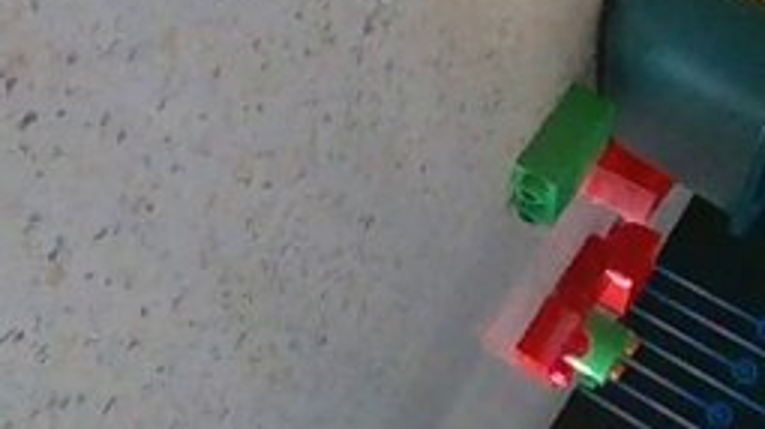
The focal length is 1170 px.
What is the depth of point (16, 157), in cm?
16.5
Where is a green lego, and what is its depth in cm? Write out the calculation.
Pixel: (553, 166)
Endpoints: (519, 213), (604, 100)
Span in pixels = sqrt((604 - 519)^2 + (213 - 100)^2) = 141 px
True span: about 4.8 cm
Distance from the camera = focal length * true span / span in pixels = 1170 * 4.8 / 141 = 39.8 cm
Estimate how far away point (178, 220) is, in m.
0.214
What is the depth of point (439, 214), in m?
0.346
